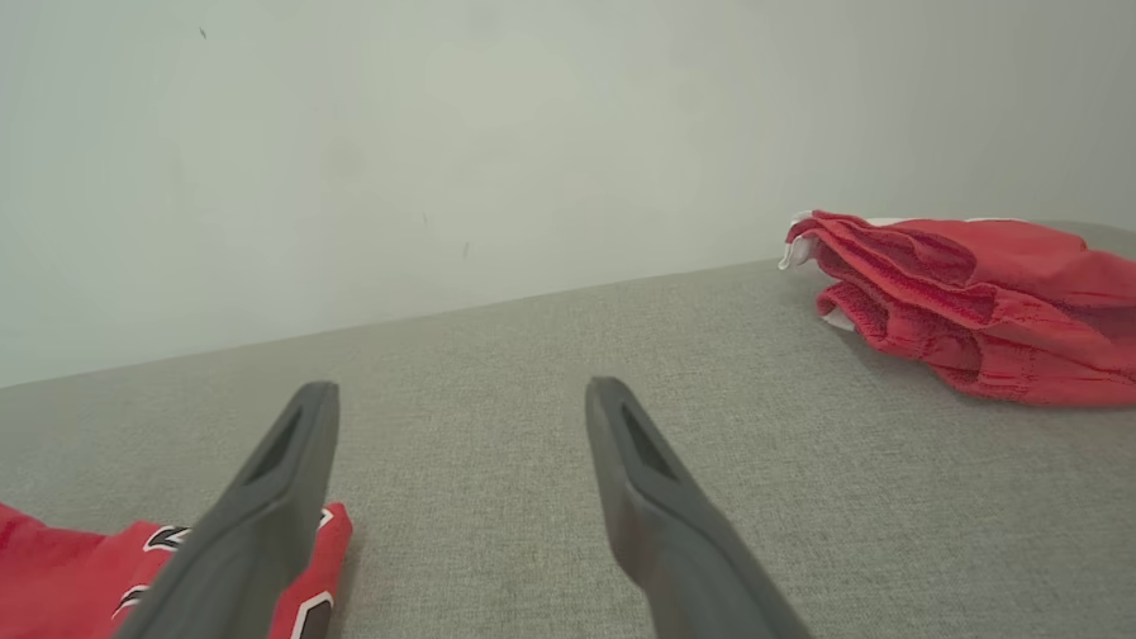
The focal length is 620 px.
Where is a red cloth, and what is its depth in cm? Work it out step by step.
Location: (1047, 325)
Opposite edges: (1035, 403), (1044, 227)
Apparent span = sqrt((1044 - 1035)**2 + (403 - 227)**2) = 176 px
Real span ~ 7.2 cm
Distance = focal length * real span / apparent span = 620 * 7.2 / 176 = 25.4 cm
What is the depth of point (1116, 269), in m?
0.23
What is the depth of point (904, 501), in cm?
22.1
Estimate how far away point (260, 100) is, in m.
0.58
